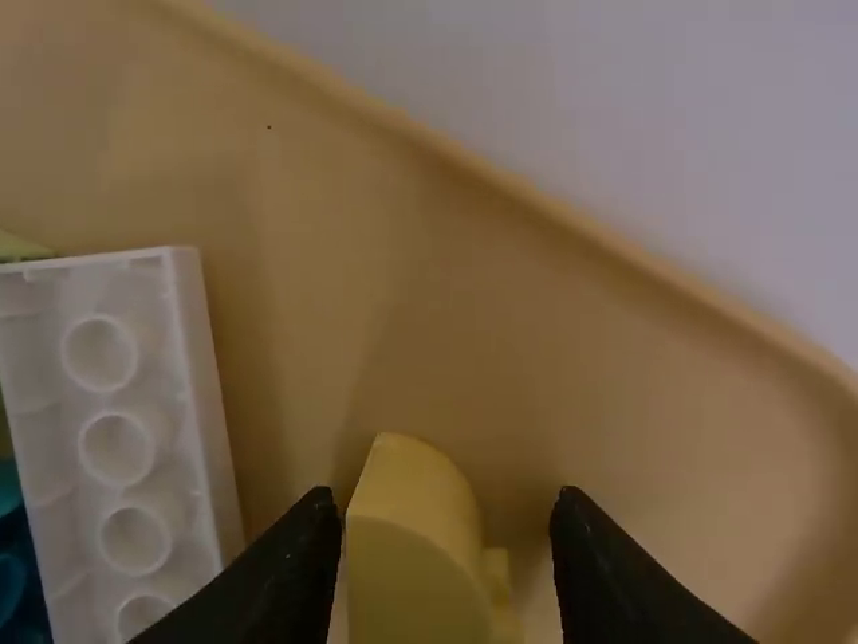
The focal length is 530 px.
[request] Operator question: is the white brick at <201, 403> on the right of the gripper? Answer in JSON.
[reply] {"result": false}
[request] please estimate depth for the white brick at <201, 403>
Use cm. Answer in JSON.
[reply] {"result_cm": 8.3}
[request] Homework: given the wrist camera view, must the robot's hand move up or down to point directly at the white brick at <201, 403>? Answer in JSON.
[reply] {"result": "up"}
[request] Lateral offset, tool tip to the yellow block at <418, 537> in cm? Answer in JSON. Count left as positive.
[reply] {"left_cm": 0.3}
